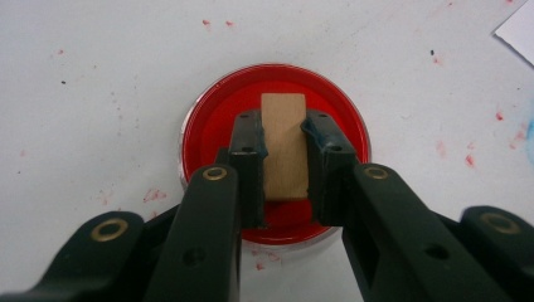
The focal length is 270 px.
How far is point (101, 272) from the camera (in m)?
0.05
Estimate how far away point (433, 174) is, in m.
0.13
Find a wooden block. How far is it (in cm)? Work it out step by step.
Pixel: (282, 105)
Opposite edges: (282, 93), (286, 201)
Apparent size = √((286 − 282)² + (201 − 93)²) = 108 px
Actual size ≈ 4.1 cm
Distance from the camera = focal length × actual size / apparent size = 270 × 4.1 / 108 = 10.2 cm
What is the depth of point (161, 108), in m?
0.13
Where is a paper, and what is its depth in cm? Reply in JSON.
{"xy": [514, 32], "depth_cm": 14.8}
